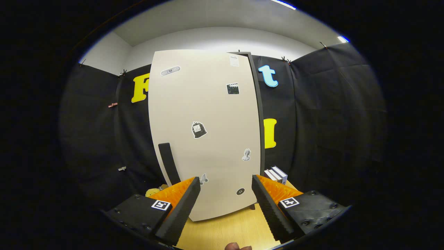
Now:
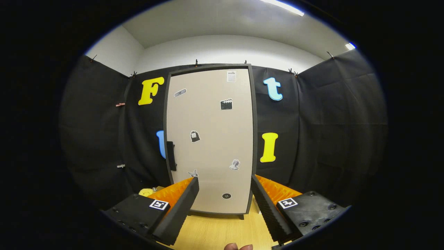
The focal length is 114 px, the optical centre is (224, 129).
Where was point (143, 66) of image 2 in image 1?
[132, 64]
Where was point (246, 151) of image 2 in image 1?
[255, 137]
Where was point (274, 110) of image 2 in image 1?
[271, 97]
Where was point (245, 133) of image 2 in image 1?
[253, 119]
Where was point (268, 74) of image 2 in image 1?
[262, 62]
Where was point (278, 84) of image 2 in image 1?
[273, 72]
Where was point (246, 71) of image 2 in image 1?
[245, 57]
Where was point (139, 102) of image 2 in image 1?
[132, 100]
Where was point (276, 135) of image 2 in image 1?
[274, 121]
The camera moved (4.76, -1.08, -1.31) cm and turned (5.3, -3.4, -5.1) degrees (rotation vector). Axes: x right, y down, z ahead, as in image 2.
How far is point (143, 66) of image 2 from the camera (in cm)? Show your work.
In image 1: (132, 64)
Lens distortion: too large to triangulate
Depth ≈ 83.0 cm
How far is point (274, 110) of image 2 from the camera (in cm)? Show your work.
In image 1: (271, 97)
Lens distortion: too large to triangulate
Depth ≈ 88.6 cm
